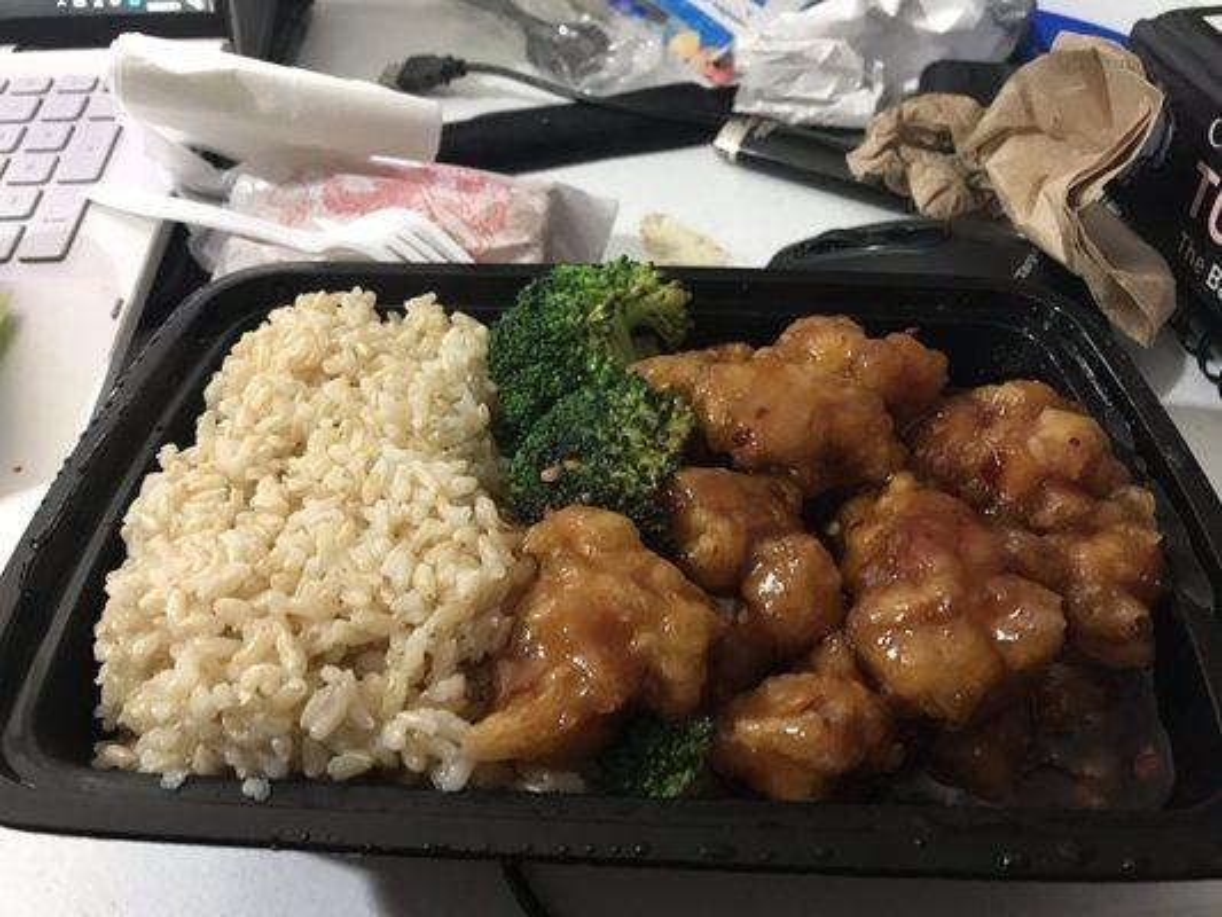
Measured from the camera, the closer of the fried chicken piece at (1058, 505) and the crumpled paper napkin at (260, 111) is the fried chicken piece.
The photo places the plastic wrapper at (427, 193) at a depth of 488 millimetres.
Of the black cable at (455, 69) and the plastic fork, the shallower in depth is the plastic fork.
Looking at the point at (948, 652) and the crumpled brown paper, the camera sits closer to the point at (948, 652).
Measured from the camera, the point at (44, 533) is 374 millimetres away.
